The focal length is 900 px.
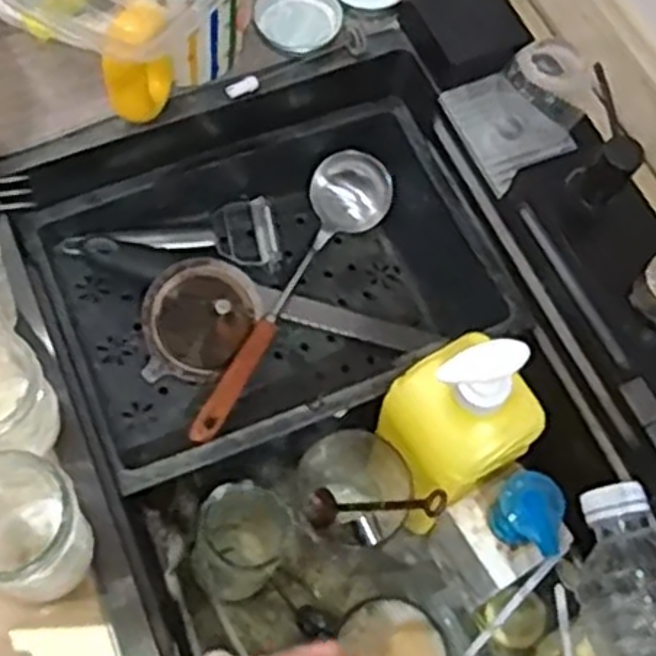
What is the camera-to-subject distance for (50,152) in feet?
2.129

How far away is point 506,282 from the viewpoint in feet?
2.257

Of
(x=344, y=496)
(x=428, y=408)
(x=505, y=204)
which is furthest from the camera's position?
(x=344, y=496)

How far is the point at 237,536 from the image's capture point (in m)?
0.737

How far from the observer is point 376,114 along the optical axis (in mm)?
753

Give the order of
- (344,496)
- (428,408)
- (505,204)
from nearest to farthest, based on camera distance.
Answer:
(428,408)
(505,204)
(344,496)

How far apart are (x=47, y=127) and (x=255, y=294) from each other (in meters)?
0.199

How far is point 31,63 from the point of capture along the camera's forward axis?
67.2 centimetres

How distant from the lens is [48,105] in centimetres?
66.6

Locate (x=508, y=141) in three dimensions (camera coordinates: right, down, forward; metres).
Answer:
(0.136, -0.141, 0.682)

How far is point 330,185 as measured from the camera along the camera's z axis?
2.561 ft

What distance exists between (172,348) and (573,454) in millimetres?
322

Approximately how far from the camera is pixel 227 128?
73.1 centimetres

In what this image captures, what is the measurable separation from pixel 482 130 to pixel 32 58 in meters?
0.348

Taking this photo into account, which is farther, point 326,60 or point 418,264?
point 418,264

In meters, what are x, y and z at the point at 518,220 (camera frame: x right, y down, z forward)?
(0.140, -0.080, 0.668)

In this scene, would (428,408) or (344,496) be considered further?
(344,496)

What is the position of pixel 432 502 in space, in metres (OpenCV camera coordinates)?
(0.068, 0.114, 0.602)

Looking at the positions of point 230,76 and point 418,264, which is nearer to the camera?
point 230,76

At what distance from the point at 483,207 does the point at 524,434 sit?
0.194 metres

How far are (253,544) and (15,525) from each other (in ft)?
0.821

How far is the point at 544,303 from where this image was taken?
672 millimetres

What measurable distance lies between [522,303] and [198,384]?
252 mm
